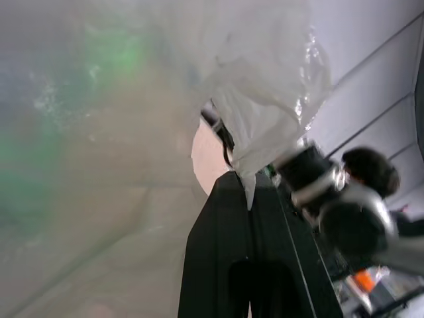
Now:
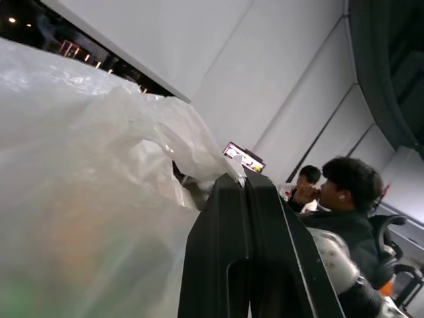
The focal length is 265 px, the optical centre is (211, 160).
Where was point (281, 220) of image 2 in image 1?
on the gripper
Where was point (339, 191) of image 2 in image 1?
[353, 176]
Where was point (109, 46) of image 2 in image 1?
out of view
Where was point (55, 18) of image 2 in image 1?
out of view
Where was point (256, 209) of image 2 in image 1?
on the gripper
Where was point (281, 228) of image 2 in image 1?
on the gripper
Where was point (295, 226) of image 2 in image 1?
on the gripper
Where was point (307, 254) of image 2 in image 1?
on the gripper
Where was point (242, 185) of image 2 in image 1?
on the gripper
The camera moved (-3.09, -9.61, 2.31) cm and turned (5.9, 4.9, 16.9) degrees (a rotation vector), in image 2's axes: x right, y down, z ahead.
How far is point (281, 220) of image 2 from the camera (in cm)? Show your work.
Match in image 1: it moves with the camera, so can't triangulate
Estimated depth ≈ 6.8 cm
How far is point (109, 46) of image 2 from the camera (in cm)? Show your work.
Match in image 1: out of view, so can't triangulate
Estimated depth ≈ 101.4 cm
